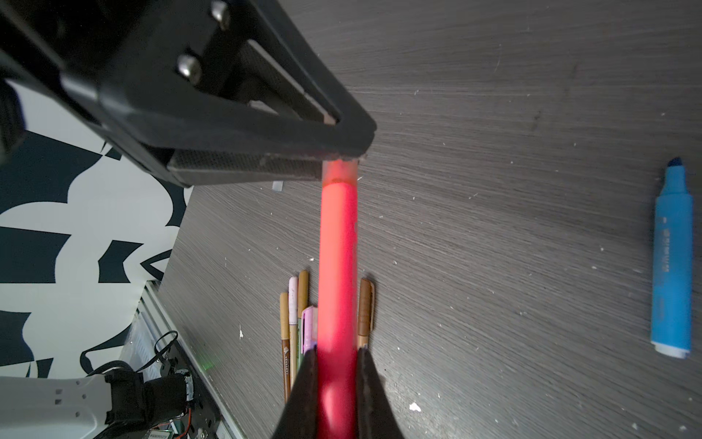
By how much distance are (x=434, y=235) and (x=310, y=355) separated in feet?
0.689

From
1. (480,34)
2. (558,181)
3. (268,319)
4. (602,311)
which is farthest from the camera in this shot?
(268,319)

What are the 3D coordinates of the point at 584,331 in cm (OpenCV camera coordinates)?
(18.5, 7.8, 18.5)

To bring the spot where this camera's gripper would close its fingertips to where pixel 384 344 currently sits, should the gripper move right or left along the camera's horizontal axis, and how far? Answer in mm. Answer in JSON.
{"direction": "right", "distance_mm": 48}

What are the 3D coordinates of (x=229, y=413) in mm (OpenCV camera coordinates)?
(-174, 284, 388)

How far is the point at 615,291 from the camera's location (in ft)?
0.589

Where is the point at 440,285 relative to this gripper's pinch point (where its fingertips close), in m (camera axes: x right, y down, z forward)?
(0.101, 0.010, 0.152)

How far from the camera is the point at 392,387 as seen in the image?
0.255 metres

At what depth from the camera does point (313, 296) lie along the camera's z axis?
0.336 metres

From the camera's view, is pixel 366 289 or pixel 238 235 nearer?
pixel 366 289

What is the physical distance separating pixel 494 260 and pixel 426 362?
0.113 meters

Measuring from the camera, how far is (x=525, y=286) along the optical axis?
0.686ft

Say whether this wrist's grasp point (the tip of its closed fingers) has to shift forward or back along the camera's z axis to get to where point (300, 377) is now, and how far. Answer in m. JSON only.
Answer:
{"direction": "back", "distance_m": 0.022}

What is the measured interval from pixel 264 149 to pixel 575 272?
24.8 centimetres

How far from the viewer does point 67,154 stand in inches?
18.45

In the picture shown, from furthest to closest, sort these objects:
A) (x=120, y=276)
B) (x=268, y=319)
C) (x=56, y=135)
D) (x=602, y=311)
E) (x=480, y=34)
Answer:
(x=120, y=276) > (x=56, y=135) > (x=268, y=319) > (x=480, y=34) > (x=602, y=311)

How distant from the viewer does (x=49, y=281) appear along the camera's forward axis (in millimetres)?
500

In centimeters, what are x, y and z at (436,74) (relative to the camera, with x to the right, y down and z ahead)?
(11.5, -16.2, 29.1)

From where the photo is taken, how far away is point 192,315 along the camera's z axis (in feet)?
1.644

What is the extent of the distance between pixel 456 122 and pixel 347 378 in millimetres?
271

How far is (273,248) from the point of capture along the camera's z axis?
1.312ft

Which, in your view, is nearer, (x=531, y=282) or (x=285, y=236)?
(x=531, y=282)

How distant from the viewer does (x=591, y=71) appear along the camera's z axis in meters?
0.210

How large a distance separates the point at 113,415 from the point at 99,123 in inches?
17.27

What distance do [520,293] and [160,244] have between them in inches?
29.26

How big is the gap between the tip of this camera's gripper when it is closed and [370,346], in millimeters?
202
